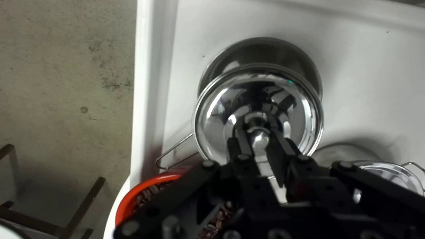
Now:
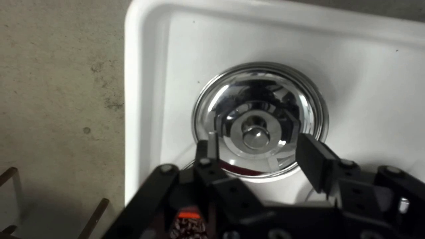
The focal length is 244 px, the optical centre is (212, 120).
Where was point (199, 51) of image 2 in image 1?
[205, 26]
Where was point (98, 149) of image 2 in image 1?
[95, 129]
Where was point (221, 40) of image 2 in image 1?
[227, 16]
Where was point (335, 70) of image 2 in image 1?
[330, 48]
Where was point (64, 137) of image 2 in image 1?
[61, 116]
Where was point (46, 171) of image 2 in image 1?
[43, 149]
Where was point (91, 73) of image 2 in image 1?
[89, 52]
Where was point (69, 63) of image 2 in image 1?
[66, 40]
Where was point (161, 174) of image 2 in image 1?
on the gripper
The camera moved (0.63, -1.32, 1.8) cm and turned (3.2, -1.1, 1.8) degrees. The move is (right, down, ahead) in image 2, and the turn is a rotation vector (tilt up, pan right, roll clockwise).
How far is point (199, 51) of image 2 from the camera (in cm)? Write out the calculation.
In image 1: (205, 26)
Lens distortion: small
Without the rotation = (205, 26) rotated by (-3.2, 1.1, -1.8) degrees = (207, 42)
Shift in y = 42 − 51 = -9 px, too small to triangulate
Estimated depth ≈ 18.6 cm
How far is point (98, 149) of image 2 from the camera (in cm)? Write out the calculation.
In image 1: (95, 129)
Lens distortion: small
Without the rotation = (95, 129) rotated by (-3.2, 1.1, -1.8) degrees = (101, 146)
Shift in x = 101 − 98 = 3 px, too small to triangulate
Estimated depth ≈ 115.0 cm
